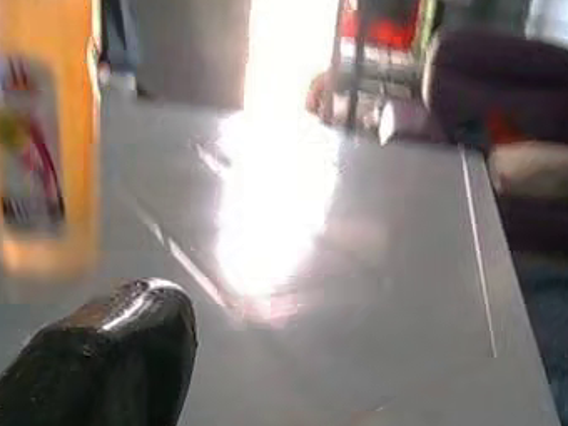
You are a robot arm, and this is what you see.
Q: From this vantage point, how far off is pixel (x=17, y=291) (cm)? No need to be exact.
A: 35
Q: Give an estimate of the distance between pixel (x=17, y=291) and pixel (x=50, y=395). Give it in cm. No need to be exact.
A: 30
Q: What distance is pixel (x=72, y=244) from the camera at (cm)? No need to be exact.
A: 40
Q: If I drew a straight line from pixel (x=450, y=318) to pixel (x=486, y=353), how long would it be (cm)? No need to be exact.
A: 4
